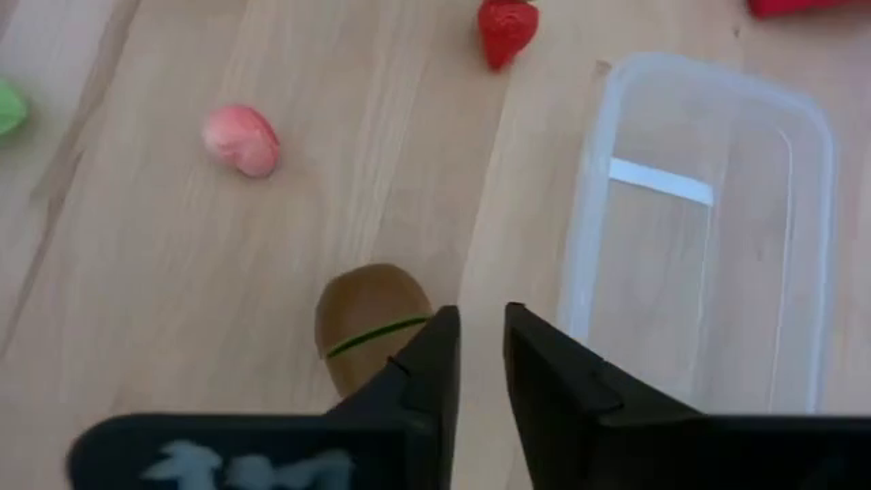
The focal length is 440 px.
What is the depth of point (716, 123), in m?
0.26
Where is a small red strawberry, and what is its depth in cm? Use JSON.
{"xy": [504, 29], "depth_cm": 21.7}
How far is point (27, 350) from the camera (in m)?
0.19
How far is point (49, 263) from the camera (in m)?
0.19
